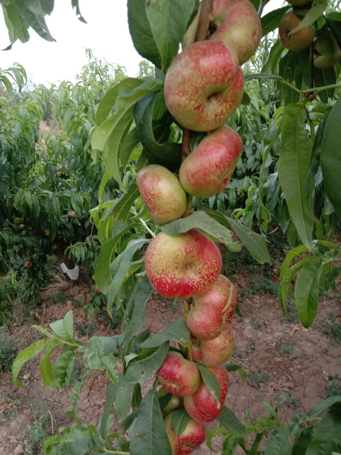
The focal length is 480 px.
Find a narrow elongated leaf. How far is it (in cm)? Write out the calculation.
Pixel: (296, 168)
Endpoints: (291, 105), (307, 247)
Apparent size = sqrt((307 - 291)**2 + (247 - 105)**2) = 143 px
Actual size ~ 12.8 cm
Distance = focal length * actual size / apparent size = 480 * 12.8 / 143 = 43.0 cm
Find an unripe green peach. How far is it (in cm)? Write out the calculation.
Pixel: (211, 163)
Endpoints: (189, 193), (235, 131)
Apparent size = sqrt((235 - 189)**2 + (193 - 131)**2) = 77 px
Actual size ~ 5.5 cm
Distance = focal length * actual size / apparent size = 480 * 5.5 / 77 = 34.3 cm
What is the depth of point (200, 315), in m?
0.379
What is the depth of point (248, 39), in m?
0.326
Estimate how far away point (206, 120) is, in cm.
32.5
